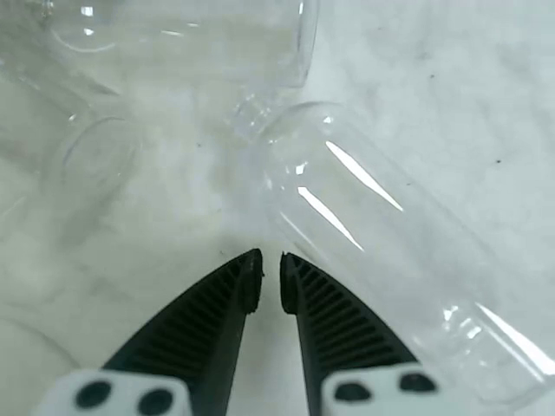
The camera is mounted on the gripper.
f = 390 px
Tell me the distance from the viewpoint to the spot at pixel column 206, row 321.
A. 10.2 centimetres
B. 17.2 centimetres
A. 10.2 centimetres

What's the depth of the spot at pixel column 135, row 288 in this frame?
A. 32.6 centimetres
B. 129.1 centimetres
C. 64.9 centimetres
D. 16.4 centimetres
D. 16.4 centimetres

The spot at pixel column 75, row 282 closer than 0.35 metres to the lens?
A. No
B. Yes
B. Yes

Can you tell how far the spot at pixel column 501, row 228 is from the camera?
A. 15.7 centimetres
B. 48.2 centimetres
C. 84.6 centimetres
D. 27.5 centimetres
A. 15.7 centimetres

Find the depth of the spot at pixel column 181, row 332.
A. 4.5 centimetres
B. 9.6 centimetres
B. 9.6 centimetres

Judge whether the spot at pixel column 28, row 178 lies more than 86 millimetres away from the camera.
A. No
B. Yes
B. Yes

